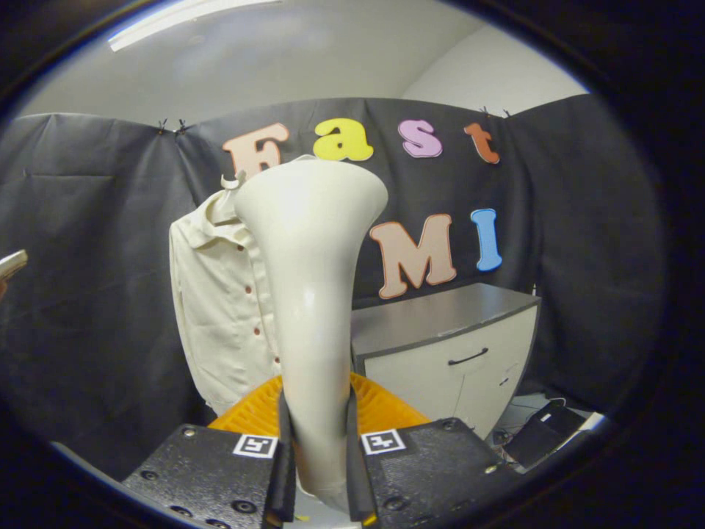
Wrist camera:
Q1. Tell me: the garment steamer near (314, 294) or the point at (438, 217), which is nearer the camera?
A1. garment steamer near (314, 294)

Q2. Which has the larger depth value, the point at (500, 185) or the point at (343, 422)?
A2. point at (500, 185)

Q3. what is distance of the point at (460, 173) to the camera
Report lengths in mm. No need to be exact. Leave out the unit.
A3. 911

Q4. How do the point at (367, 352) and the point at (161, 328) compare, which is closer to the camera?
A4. point at (367, 352)

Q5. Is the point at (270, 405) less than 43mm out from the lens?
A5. nope

